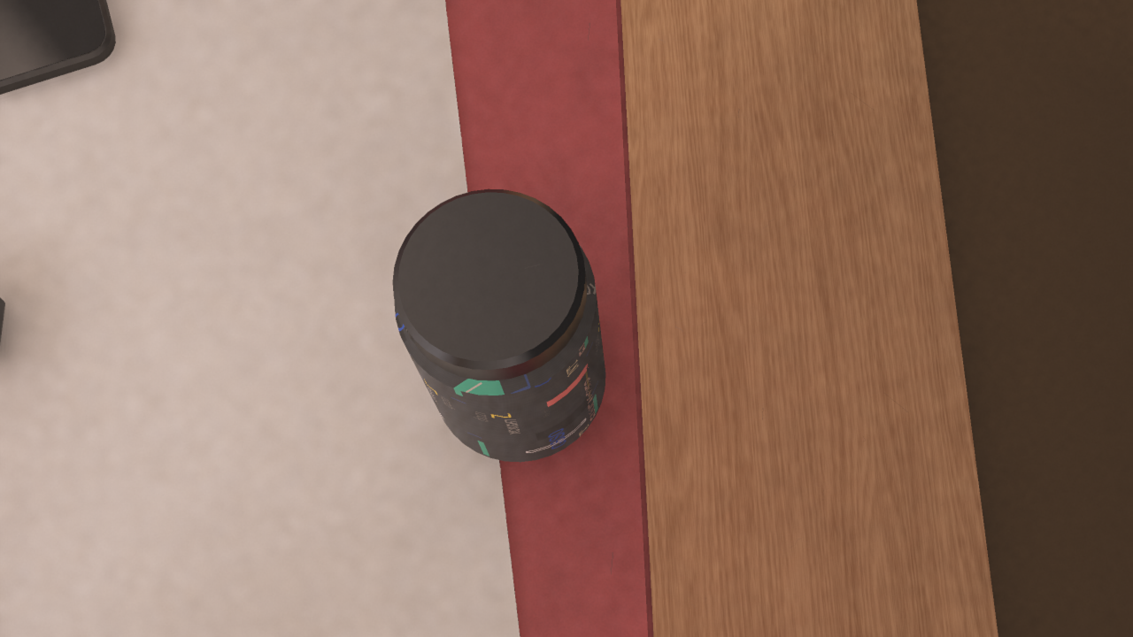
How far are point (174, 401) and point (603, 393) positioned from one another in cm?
16.0

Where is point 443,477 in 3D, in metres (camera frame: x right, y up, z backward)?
(-0.044, -0.058, -0.537)

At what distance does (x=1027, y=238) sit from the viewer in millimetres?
1028

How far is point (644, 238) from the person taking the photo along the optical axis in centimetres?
130.5

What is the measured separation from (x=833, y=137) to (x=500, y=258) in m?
0.930

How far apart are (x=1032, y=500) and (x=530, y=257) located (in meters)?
0.710

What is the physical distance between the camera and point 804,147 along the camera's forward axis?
1.325 metres

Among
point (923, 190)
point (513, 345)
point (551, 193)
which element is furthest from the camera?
point (923, 190)

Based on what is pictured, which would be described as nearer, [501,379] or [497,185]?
[501,379]

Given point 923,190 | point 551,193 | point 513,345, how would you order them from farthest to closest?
1. point 923,190
2. point 551,193
3. point 513,345

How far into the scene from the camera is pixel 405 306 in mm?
442

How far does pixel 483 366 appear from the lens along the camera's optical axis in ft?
1.428

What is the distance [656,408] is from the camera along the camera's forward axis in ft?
4.112

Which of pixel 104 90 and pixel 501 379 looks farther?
pixel 104 90

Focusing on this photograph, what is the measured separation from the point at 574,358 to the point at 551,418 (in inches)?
1.60

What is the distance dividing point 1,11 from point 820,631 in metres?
0.815

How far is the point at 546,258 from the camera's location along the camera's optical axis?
1.456 ft

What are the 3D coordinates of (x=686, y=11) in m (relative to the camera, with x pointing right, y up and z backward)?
(0.112, 0.286, -1.379)

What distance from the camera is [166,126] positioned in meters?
0.591

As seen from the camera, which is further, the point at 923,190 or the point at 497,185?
the point at 923,190

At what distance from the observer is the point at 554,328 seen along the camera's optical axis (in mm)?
436

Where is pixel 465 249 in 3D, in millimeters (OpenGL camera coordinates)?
(-31, 21, -447)

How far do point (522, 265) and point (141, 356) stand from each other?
190 mm
